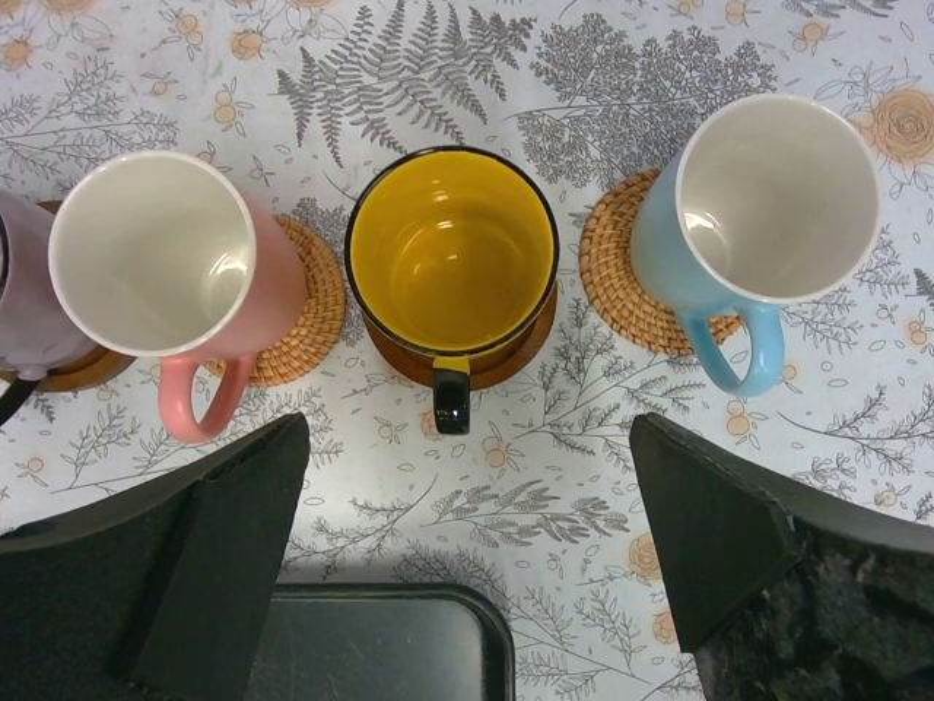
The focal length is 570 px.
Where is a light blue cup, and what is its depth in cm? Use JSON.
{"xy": [756, 219], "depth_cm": 28.4}
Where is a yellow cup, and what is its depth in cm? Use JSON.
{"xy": [453, 232], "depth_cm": 31.7}
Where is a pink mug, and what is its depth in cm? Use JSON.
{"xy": [172, 269], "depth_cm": 28.8}
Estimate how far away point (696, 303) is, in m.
0.260
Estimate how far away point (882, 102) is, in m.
0.333
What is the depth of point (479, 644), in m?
0.315
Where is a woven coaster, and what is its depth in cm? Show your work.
Position in the image: (634, 314)
Opposite edges: (613, 188), (642, 345)
Span in the image = √((642 − 613)² + (345 − 188)²) = 160 px
Actual span ≈ 9.1 cm
Distance = focal length × actual span / span in the image = 570 × 9.1 / 160 = 32.4 cm
